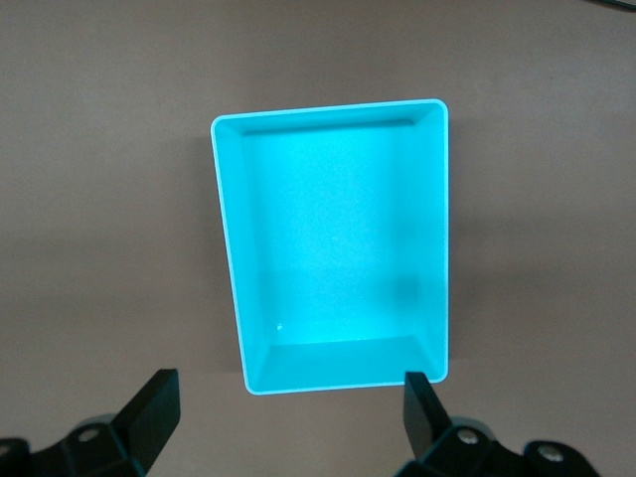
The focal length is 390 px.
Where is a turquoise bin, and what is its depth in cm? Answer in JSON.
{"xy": [334, 191], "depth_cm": 44.1}
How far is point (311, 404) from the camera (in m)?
0.50
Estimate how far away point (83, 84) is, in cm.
41.6
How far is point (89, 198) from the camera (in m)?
0.44
